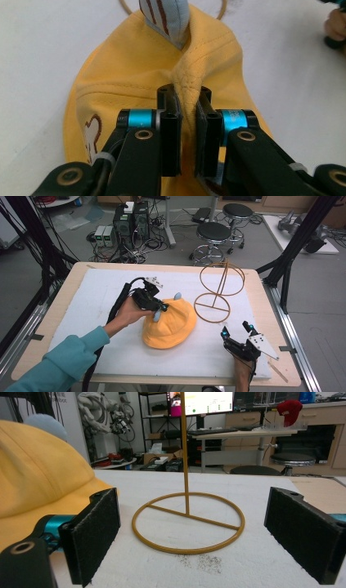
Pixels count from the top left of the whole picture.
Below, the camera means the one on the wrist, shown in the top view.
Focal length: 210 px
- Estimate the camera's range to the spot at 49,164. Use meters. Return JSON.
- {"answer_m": 0.191}
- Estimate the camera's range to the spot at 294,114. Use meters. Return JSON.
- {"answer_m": 0.264}
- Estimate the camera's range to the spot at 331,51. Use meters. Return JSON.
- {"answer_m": 0.318}
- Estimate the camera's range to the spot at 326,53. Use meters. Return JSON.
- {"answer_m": 0.315}
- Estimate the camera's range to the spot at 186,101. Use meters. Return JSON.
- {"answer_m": 0.096}
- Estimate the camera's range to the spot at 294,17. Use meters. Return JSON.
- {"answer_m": 0.330}
